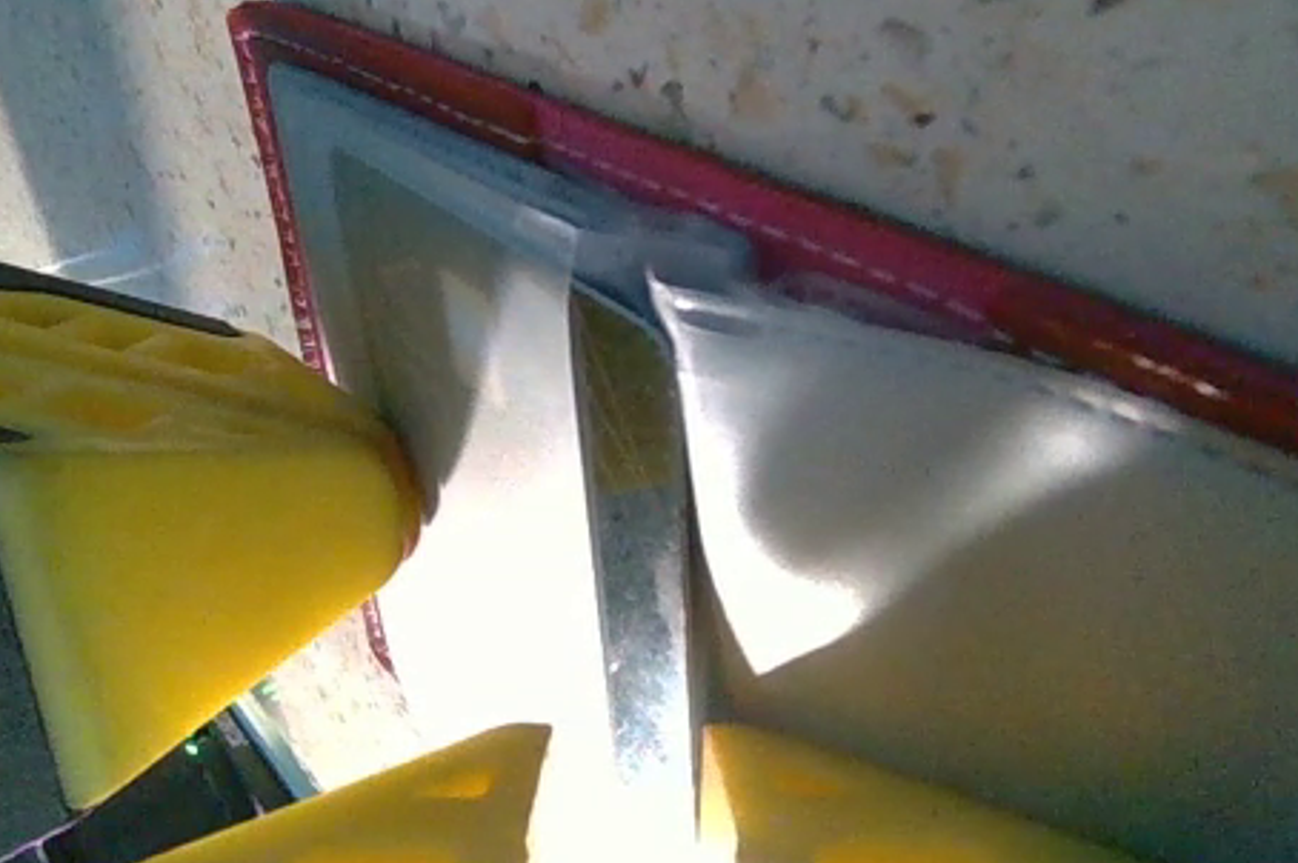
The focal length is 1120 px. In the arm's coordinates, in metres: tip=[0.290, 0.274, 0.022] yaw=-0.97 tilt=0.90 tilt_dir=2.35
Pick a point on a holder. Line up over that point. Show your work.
Holder: pixel (1182, 367)
Spot straight below the gripper: (695, 732)
Offset right in the picture ≈ 0.027 m
Offset up in the picture ≈ 0.050 m
Picture right, in the arm's axes = (cos(yaw), sin(yaw)) = (cos(-0.97), sin(-0.97)) = (0.565, -0.825)
Picture up, in the arm's axes = (-sin(yaw), cos(yaw)) = (0.825, 0.565)
Move = offset right × picture right + offset up × picture up = 0.027 × (0.565, -0.825) + 0.050 × (0.825, 0.565) = (0.057, 0.006) m
Goal = tip + move = (0.290, 0.274) + (0.057, 0.006) = (0.347, 0.280) m
Length of the move = √(0.057² + 0.006²) = 0.057 m
Lined up to begin with (within 0.02 m)? 0.057 ≥ 0.02, so no
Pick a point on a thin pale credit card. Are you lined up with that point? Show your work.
Thin pale credit card: pixel (644, 527)
Spot straight below the gripper: (695, 732)
Offset right in the picture ≈ -0.006 m
Offset up in the picture ≈ 0.019 m
Picture right, in the arm's axes = (cos(yaw), sin(yaw)) = (cos(-0.97), sin(-0.97)) = (0.565, -0.825)
Picture up, in the arm's axes = (-sin(yaw), cos(yaw)) = (0.825, 0.565)
Move = offset right × picture right + offset up × picture up = -0.006 × (0.565, -0.825) + 0.019 × (0.825, 0.565) = (0.012, 0.016) m
Goal = tip + move = (0.290, 0.274) + (0.012, 0.016) = (0.302, 0.290) m
Length of the move = √(0.012² + 0.016²) = 0.02000 m
Lined up (within 0.02 m)? 0.02000 ≥ 0.02, so no
